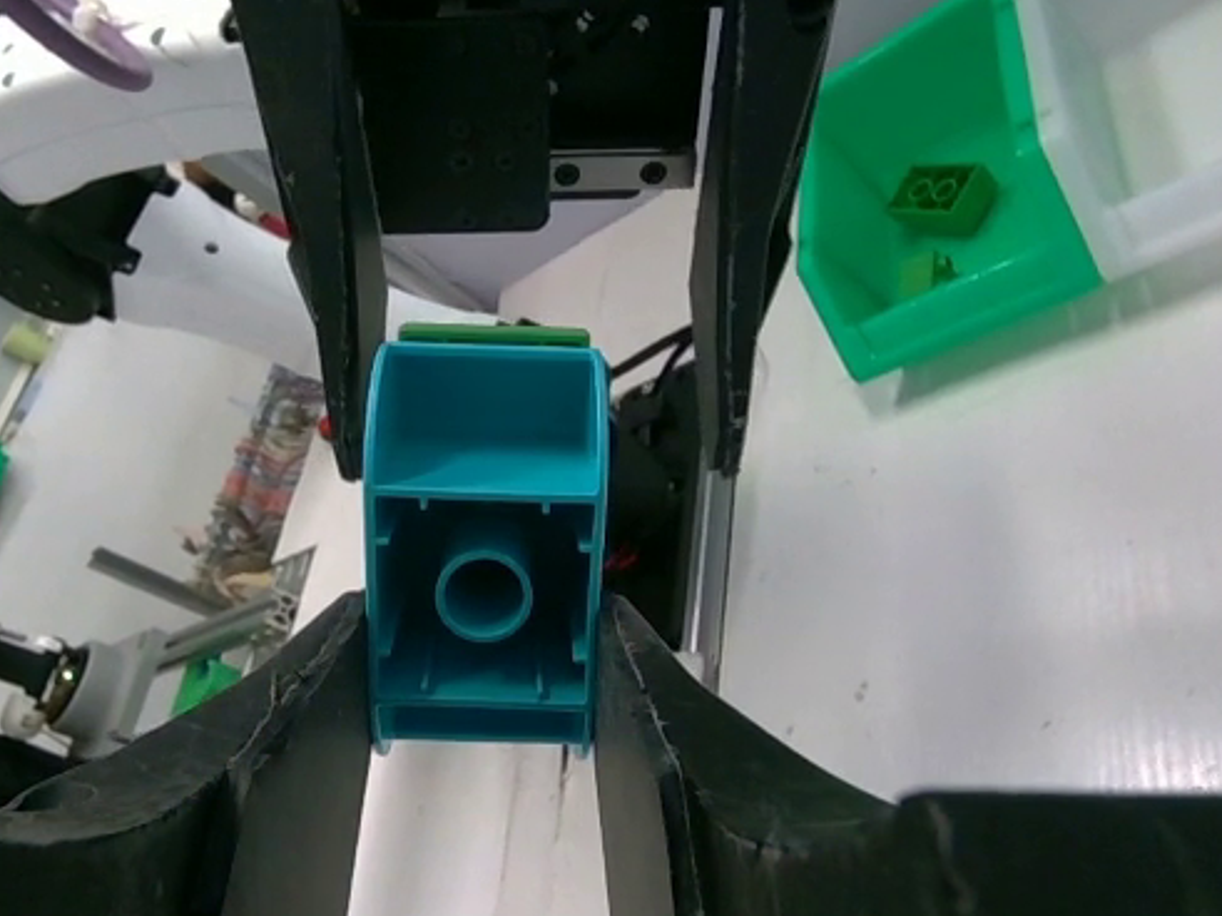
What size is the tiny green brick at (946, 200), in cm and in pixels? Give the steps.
Physical span ≈ 5.4 cm
Edges: (892, 200), (994, 200)
Span in the image = 994 − 892 = 102 px
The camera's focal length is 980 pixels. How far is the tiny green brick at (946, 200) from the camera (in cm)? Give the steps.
Depth = focal length × physical span ÷ span in the image = 980 × 5.4 ÷ 102 = 51.9 cm
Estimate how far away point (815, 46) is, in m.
0.162
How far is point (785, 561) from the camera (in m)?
0.517
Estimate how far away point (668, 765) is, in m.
0.082
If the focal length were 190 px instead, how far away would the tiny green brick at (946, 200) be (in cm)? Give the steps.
Depth = focal length × physical span ÷ span in the image = 190 × 5.4 ÷ 102 = 10.1 cm
